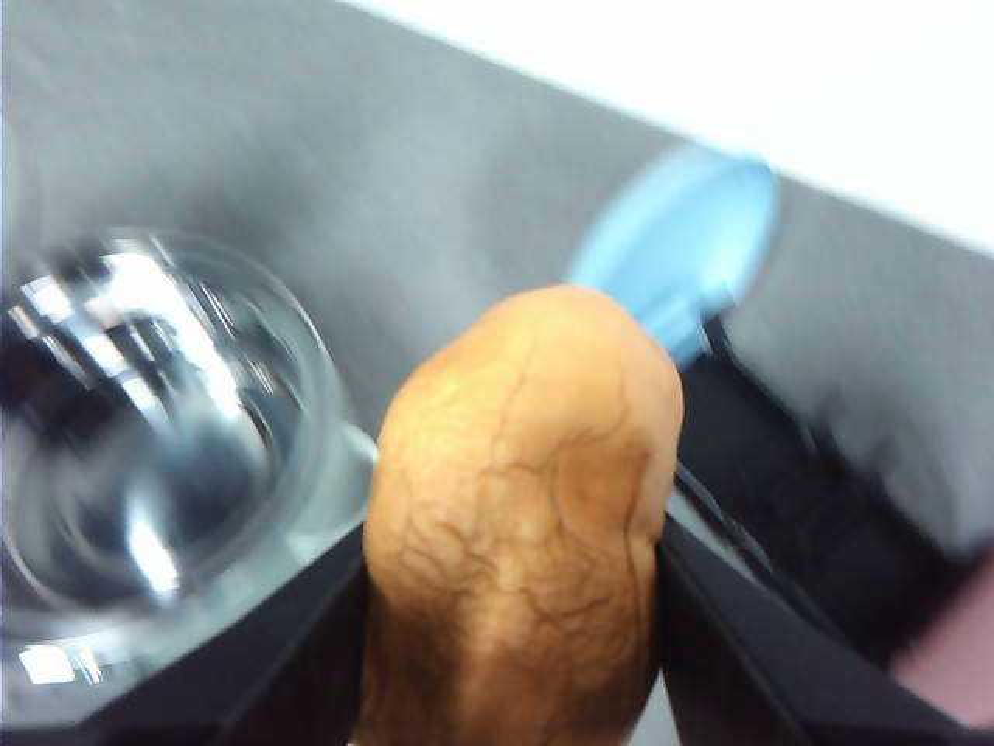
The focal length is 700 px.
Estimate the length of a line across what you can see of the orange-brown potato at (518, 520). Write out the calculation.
Physical span ≈ 4.5 cm
Edge pixels: (370, 504), (661, 537)
Span in the image = √((661 − 370)² + (537 − 504)²) = 293 px
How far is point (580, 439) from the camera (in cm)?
10.1
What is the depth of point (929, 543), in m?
0.503
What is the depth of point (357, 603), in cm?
10.2
